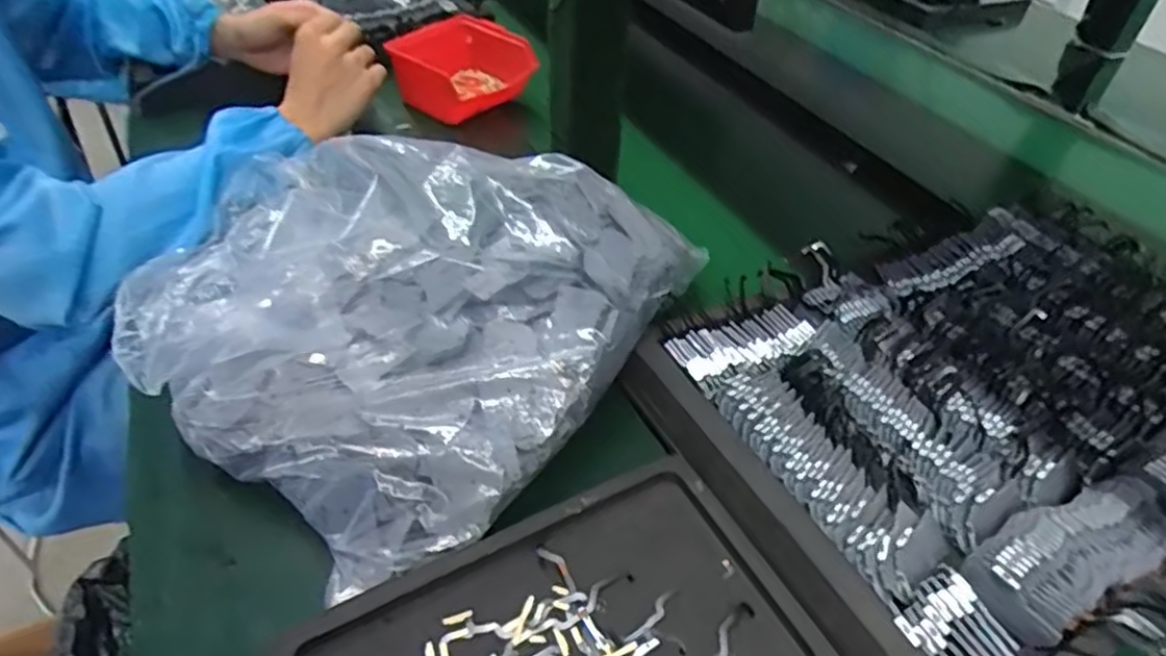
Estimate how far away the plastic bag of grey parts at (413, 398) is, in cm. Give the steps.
Edges: (325, 603), (705, 250)
True size ~ 36.3 cm
Size in pixels = sqrt((705 - 325)**2 + (603 - 250)**2) = 519 px
Focal length ~ 700 px
Depth = focal length * true size / size in pixels = 700 * 36.3 / 519 = 49.0 cm
